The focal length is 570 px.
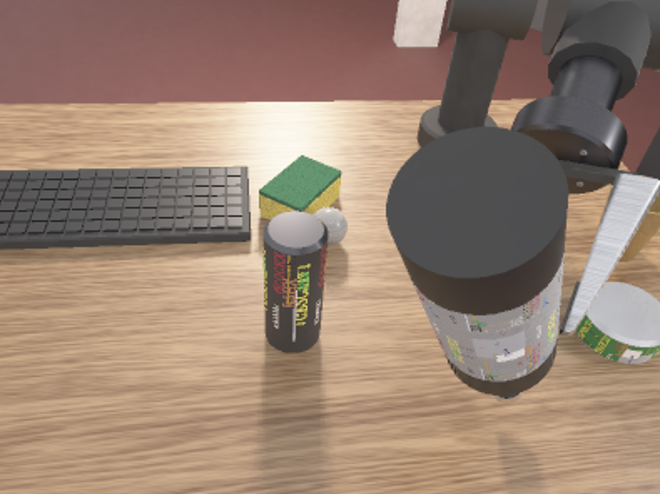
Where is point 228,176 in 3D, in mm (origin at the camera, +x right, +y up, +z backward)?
(-124, 86, -709)

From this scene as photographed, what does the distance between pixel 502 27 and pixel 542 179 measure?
0.50 metres

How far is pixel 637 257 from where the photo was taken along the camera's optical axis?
0.67m

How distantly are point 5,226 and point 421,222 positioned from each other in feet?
1.74

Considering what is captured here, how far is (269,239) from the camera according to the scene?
1.490 ft

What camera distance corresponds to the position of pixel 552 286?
266 millimetres

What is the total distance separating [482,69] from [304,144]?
0.812ft

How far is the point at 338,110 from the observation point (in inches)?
34.47

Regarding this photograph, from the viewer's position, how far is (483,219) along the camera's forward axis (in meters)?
0.24

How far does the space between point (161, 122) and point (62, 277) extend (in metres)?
0.31

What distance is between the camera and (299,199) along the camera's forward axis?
25.53 inches

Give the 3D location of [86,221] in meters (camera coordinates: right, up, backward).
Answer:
(-0.268, 0.028, -0.634)

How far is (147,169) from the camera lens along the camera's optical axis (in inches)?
28.01

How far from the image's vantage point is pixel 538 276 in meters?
0.24
